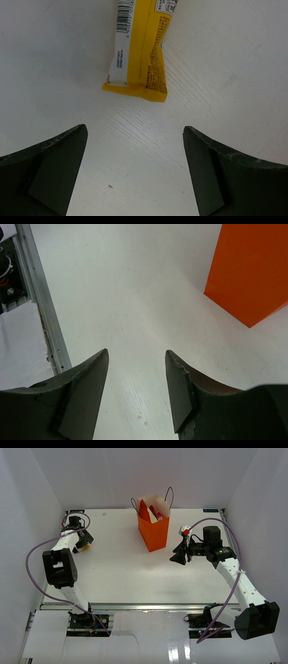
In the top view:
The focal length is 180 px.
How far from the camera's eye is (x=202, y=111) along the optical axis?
0.213 meters

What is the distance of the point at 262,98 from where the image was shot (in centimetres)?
21.3

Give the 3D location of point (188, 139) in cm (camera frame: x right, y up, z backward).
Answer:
(3.7, -2.2, -13.4)

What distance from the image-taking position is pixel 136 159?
22.9cm

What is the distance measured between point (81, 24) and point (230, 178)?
0.572 feet

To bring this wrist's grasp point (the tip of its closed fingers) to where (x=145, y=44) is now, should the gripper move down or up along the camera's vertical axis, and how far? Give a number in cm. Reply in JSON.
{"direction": "up", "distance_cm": 7.3}

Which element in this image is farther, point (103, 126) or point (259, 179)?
point (103, 126)

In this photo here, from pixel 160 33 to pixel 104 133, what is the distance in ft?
0.415

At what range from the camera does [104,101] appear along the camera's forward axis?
0.198m

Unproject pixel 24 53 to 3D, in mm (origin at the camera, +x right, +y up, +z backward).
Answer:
(-115, 56, -173)

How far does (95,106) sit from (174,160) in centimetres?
12.5

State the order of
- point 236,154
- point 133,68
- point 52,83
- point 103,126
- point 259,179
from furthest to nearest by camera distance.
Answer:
point 103,126 > point 52,83 > point 133,68 > point 236,154 > point 259,179

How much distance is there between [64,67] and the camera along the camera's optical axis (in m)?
0.181

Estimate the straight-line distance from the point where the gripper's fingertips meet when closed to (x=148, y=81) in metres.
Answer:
0.049

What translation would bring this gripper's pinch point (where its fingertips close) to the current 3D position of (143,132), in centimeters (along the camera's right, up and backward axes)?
(0.9, -1.0, -6.6)

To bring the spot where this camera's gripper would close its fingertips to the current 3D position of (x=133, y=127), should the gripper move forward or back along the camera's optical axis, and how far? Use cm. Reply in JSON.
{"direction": "forward", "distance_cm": 6.3}

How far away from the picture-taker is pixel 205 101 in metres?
0.208

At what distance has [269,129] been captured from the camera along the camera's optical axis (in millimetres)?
230

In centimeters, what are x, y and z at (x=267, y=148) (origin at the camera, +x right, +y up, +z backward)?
(17.5, -5.4, -24.1)

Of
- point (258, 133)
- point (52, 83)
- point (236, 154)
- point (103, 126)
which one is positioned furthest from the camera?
point (258, 133)

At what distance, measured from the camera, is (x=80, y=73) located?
185 millimetres

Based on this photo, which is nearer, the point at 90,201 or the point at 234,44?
the point at 234,44

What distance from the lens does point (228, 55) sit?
191 millimetres

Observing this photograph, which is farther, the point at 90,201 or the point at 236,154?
the point at 90,201

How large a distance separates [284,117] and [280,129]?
0.017m

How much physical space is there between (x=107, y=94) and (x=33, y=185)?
12.8 cm

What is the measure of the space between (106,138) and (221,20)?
179mm
